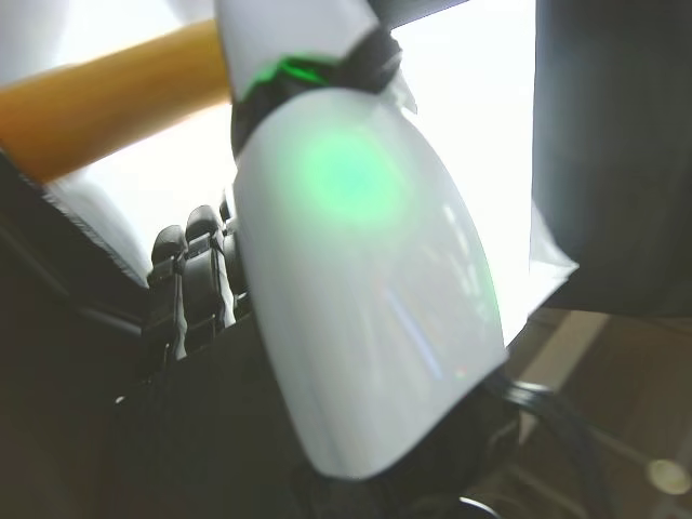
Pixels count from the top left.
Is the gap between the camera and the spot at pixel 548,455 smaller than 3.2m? yep
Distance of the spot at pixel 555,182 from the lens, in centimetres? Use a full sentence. In camera coordinates, the spot at pixel 555,182 has a depth of 62.5cm.
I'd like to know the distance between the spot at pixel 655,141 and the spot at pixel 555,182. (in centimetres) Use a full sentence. Between the spot at pixel 655,141 and the spot at pixel 555,182, the distance is 17.0cm.
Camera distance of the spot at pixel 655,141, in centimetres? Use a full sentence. The spot at pixel 655,141 appears at a camera distance of 58.7cm.
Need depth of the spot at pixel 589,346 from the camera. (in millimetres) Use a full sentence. Looking through the camera, the spot at pixel 589,346 is about 2228mm away.
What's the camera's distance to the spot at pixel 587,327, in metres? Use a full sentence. The estimated depth of the spot at pixel 587,327 from the camera is 2.295m.
